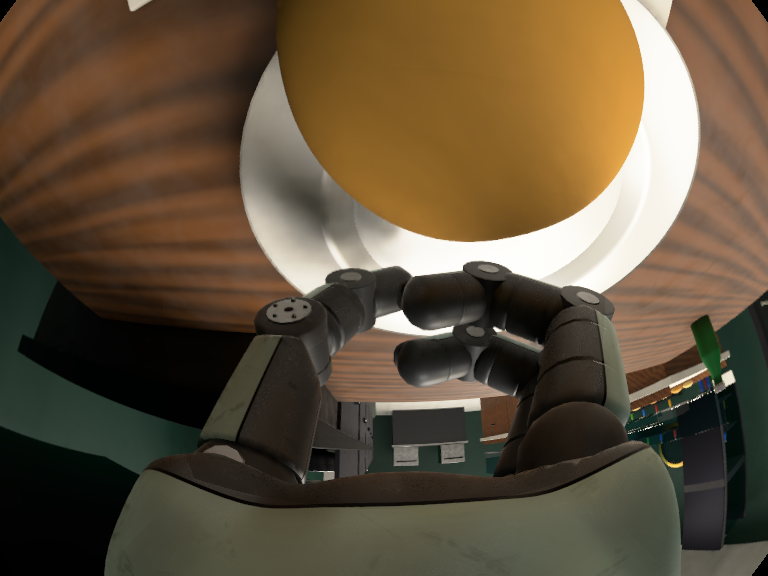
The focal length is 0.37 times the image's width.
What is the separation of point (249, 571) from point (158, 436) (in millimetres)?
1470

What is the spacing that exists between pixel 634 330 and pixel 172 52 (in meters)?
0.566

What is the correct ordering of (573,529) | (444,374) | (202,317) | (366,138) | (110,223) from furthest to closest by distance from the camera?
(202,317) → (110,223) → (444,374) → (366,138) → (573,529)

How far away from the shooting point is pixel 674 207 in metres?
0.102

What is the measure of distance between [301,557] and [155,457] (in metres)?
1.481

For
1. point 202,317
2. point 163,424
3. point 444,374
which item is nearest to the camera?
point 444,374

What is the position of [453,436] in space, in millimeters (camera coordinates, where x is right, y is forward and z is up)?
(1494, 5350, -3192)

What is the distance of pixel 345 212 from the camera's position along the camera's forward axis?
13.6 centimetres

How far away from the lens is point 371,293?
128 mm

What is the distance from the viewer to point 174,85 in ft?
0.244

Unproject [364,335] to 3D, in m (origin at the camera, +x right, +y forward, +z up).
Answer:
(-0.020, 0.284, -0.048)

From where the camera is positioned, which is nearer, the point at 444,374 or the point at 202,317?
the point at 444,374

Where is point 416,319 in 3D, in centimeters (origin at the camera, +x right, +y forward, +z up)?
(1.1, 9.7, -1.1)

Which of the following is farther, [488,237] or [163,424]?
[163,424]

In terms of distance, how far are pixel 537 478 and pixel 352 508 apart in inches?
1.11

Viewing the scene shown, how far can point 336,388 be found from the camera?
0.497 metres

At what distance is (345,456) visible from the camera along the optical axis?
645mm

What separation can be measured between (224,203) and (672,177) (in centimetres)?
25.3

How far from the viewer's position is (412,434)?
5387 millimetres

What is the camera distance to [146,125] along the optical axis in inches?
3.39

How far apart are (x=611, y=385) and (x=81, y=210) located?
29.9 centimetres

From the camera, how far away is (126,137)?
0.287 feet
